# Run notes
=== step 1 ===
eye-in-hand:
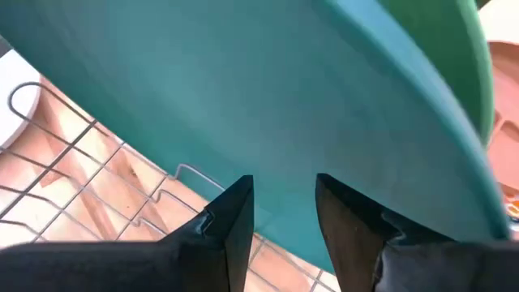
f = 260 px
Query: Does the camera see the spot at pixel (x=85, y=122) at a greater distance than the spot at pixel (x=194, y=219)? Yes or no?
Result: yes
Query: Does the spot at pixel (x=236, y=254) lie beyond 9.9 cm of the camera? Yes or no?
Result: no
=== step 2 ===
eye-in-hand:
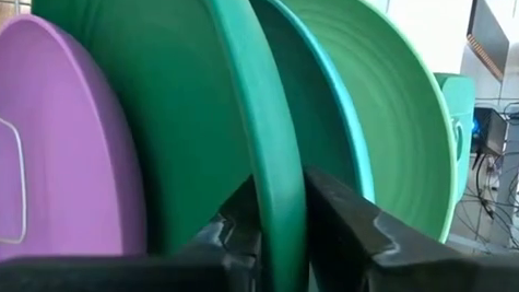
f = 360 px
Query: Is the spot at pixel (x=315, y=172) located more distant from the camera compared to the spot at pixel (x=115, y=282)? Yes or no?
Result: yes
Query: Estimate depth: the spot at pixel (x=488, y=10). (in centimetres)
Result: 369.3 cm
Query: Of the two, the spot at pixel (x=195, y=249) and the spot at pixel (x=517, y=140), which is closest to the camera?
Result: the spot at pixel (x=195, y=249)
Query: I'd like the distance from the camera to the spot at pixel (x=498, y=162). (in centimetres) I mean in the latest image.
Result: 277.9 cm
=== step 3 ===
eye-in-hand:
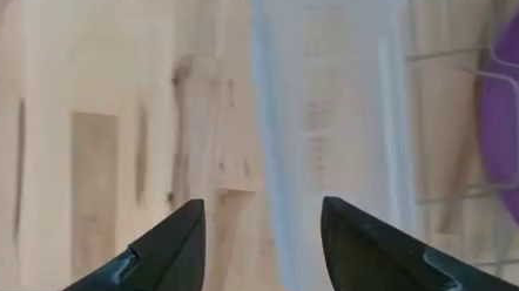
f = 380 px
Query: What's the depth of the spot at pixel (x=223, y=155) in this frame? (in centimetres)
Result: 34.1 cm
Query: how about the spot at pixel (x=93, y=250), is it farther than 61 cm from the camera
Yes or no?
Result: no
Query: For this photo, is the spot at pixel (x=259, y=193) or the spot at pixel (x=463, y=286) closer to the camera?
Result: the spot at pixel (x=463, y=286)
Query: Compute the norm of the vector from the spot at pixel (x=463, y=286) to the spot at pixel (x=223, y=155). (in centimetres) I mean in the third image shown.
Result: 28.6 cm
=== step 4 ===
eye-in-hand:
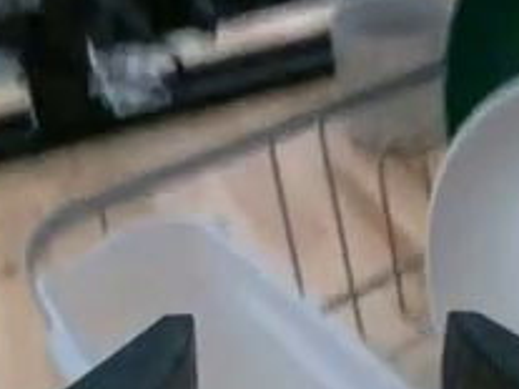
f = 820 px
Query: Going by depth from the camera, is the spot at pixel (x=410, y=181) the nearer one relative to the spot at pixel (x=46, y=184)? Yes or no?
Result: yes
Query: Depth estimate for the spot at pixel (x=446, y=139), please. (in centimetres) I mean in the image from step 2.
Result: 17.8 cm
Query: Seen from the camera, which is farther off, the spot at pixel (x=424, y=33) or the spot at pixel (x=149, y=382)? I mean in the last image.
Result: the spot at pixel (x=424, y=33)
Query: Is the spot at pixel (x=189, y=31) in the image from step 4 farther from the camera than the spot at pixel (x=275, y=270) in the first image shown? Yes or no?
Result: yes
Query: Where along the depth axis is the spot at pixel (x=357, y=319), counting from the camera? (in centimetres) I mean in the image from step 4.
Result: 45.6 cm
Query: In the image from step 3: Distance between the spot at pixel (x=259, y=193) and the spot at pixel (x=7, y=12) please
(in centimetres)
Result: 27.2 cm
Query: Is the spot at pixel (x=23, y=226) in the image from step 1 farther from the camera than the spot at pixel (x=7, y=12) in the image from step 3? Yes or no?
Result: no
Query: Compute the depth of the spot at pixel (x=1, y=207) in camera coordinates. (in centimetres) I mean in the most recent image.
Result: 64.5 cm
